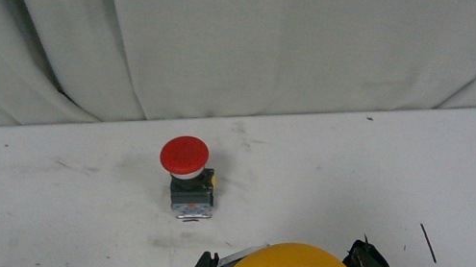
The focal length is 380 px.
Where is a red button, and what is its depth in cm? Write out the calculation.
Location: (185, 155)
Edges: (161, 155), (208, 155)
Size in the image = 208 - 161 = 47 px
True size ≈ 3.7 cm
Depth = focal length × true size / size in the image = 380 × 3.7 / 47 = 29.9 cm
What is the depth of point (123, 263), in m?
0.33
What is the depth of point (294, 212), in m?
0.35
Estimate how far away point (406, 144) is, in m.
0.40
